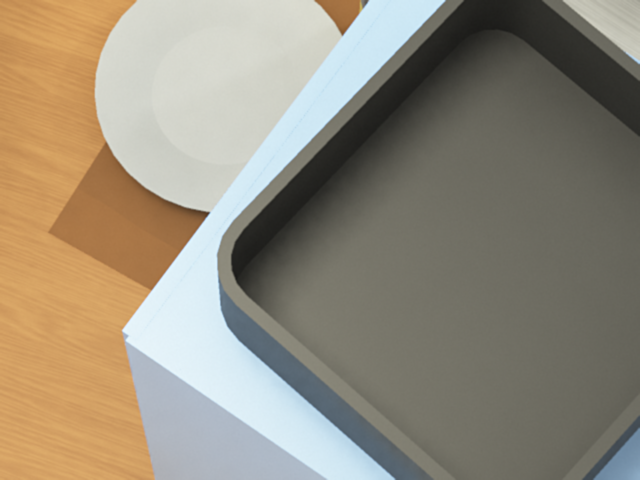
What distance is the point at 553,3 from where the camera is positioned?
1549mm

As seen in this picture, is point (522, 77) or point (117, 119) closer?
point (522, 77)

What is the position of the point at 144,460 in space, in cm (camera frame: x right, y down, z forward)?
(-13.4, 16.9, 204.3)

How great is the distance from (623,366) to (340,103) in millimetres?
232

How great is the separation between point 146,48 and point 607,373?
69.1 centimetres

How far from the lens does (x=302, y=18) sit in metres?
2.14

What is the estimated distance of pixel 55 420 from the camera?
6.731 ft

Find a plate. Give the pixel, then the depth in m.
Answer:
(204,87), 2.130 m

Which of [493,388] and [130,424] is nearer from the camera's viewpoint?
[493,388]

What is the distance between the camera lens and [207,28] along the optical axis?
2.15 m

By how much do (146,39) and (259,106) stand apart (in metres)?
0.11

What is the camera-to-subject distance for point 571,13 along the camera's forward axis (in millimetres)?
1547

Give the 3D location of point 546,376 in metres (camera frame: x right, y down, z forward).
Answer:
(0.132, 0.080, 1.557)

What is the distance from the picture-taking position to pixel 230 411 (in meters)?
1.55

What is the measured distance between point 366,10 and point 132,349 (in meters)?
0.25

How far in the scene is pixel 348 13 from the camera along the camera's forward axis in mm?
2154

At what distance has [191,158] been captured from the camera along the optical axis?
2111mm
